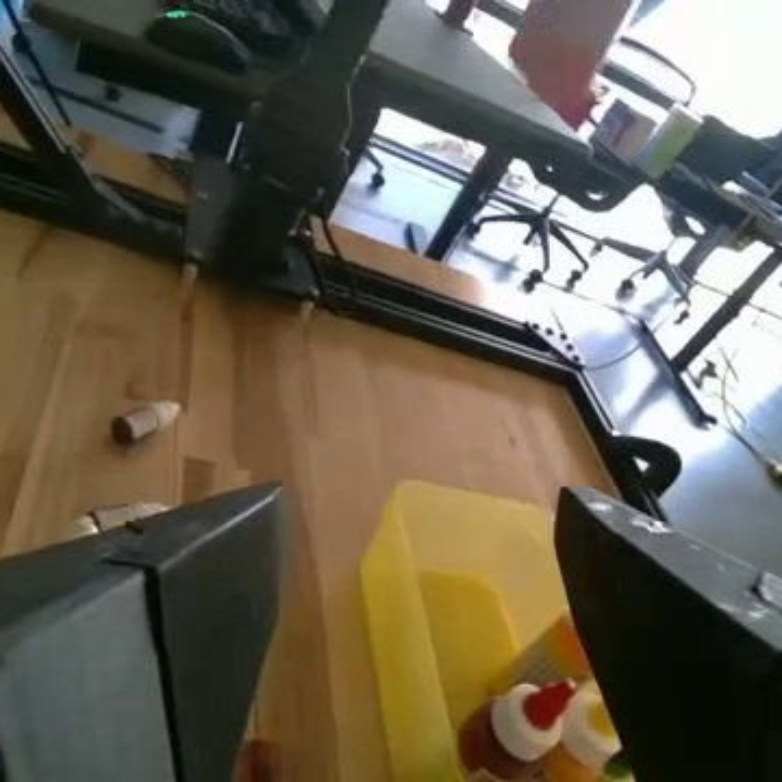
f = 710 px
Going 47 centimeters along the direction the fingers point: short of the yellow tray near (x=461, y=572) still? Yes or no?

no

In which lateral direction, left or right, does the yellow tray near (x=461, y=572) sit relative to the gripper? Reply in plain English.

Relative to my fingers, the yellow tray near (x=461, y=572) is on my right.

